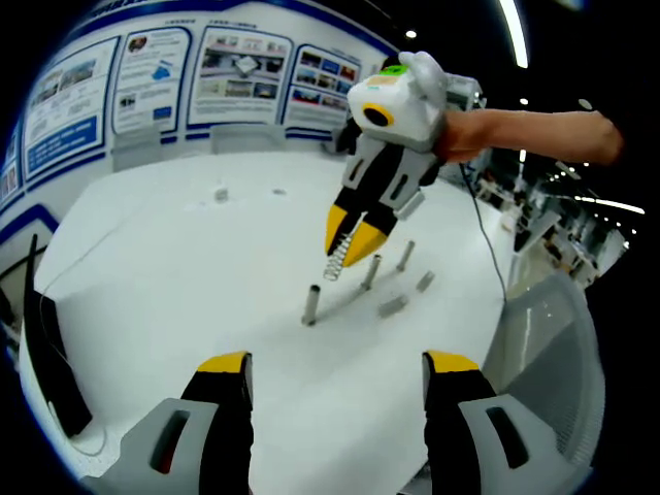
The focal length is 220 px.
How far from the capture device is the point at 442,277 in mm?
400

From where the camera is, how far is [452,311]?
1.047 ft

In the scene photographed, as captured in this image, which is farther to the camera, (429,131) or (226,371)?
(429,131)

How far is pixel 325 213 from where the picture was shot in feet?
1.693

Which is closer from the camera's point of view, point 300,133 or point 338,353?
point 338,353

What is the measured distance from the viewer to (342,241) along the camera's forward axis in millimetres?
211

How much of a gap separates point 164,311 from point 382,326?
283 mm

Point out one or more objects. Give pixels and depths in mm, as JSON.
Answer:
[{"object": "small spring", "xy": [335, 263], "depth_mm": 213}]

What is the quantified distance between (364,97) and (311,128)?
257.7 centimetres

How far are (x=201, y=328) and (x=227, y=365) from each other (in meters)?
0.173

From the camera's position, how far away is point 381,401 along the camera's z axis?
0.184 meters

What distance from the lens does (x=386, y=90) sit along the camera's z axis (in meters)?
0.123

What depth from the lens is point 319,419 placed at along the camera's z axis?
0.160m

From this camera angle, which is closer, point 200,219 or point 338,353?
point 338,353

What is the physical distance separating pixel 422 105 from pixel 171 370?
32.8 cm

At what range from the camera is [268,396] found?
16.8cm

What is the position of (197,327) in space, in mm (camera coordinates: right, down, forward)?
(-156, 86, 206)

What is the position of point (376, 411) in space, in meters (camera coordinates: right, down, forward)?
(0.044, 0.160, 0.174)
